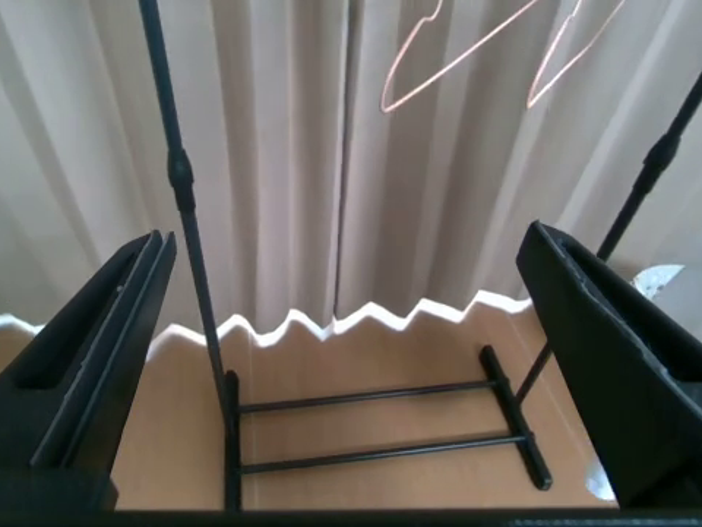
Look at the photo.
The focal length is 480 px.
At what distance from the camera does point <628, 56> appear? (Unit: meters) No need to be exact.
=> 1.06 meters or so.
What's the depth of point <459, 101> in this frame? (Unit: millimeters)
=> Roughly 1091 millimeters from the viewpoint.
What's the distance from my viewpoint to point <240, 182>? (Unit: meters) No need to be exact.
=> Point <240, 182> sits about 1.08 meters away.
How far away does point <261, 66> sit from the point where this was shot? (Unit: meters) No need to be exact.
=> Maybe 0.91 meters.
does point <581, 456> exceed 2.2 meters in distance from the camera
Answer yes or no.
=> No.
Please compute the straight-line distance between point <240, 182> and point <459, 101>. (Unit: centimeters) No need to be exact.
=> Estimated: 53 centimeters.
